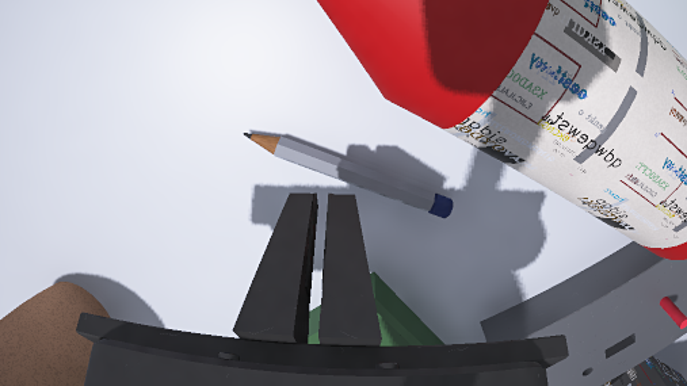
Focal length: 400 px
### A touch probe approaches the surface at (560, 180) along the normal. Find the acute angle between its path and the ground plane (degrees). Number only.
33

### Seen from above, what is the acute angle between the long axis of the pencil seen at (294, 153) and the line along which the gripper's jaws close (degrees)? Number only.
20

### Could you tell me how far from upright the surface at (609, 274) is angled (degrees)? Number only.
0

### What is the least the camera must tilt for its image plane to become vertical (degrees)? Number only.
67

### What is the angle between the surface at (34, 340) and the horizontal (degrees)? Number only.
85

